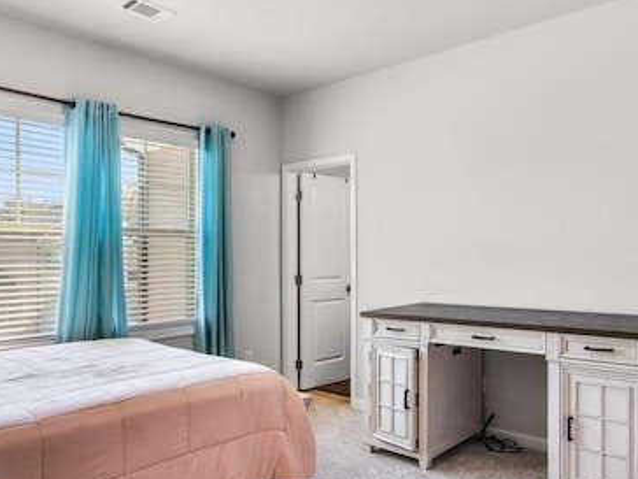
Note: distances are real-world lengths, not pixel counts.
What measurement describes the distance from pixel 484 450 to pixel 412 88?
2.47 meters

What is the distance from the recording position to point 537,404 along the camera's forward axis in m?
3.23

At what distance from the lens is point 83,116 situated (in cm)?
333

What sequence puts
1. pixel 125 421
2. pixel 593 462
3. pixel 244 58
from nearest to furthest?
pixel 125 421, pixel 593 462, pixel 244 58

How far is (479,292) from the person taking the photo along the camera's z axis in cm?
346

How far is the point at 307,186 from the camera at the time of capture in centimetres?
472

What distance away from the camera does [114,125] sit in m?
3.48

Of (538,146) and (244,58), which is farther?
(244,58)

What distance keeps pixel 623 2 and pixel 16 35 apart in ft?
11.2

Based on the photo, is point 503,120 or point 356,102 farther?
point 356,102

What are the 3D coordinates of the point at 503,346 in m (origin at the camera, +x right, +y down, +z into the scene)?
(0.94, 0.55, 2.68)

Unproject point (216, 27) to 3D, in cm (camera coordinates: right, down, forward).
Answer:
(-63, -128, 332)

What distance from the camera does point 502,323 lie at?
8.65 ft

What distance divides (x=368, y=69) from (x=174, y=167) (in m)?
1.62

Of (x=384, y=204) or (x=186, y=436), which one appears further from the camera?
(x=384, y=204)

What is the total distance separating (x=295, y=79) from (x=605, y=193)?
241 cm

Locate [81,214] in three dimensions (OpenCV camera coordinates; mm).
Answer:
(-1479, -145, 3263)

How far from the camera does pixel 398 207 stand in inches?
153

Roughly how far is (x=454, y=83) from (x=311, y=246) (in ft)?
5.98

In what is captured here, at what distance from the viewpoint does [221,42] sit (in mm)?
3556

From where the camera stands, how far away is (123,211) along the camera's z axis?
12.0 ft

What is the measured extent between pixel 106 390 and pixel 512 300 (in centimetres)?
243

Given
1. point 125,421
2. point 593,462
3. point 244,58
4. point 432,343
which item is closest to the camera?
point 125,421
